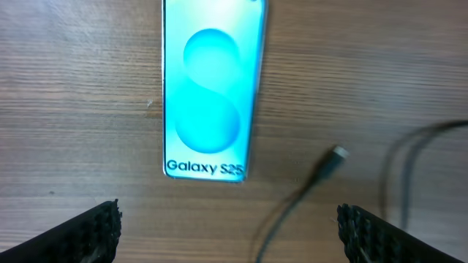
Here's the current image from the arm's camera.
To bring the fingertips to the phone near (213, 28), the gripper must move 0.014 meters to the left, 0.064 meters up and 0.114 meters forward.
